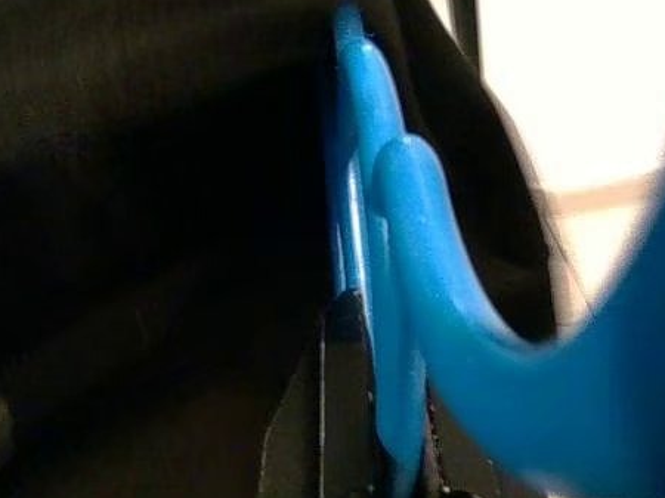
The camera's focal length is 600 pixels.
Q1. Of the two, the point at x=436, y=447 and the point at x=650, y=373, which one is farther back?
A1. Probably the point at x=436, y=447.

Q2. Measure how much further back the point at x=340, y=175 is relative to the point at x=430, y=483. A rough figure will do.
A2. My estimate is 3 cm.

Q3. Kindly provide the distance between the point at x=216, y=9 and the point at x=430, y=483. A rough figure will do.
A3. Around 8 cm, point to point.

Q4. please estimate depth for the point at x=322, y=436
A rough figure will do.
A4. The depth is 7 cm.

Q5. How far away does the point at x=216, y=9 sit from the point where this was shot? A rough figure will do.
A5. 10 cm or so.

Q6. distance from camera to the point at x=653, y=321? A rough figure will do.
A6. The camera is 5 cm from the point at x=653, y=321.

